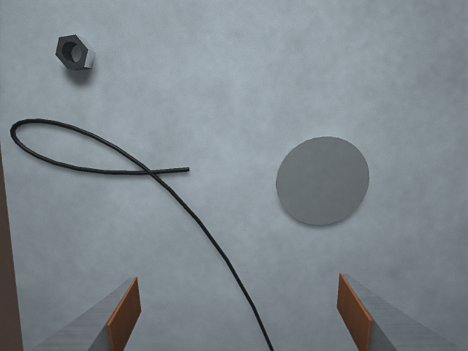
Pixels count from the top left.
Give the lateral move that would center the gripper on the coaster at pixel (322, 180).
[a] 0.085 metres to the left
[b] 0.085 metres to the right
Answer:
b
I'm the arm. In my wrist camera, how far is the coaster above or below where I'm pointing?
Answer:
0.010 metres up
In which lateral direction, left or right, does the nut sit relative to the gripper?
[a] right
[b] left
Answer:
b
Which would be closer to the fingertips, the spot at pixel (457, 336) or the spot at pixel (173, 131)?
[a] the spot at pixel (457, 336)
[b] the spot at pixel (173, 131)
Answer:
b
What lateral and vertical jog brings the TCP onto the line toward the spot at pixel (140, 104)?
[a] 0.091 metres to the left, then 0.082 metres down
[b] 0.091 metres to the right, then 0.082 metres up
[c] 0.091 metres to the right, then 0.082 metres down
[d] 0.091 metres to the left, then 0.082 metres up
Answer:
d
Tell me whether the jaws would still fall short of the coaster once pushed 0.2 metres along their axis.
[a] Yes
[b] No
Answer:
b
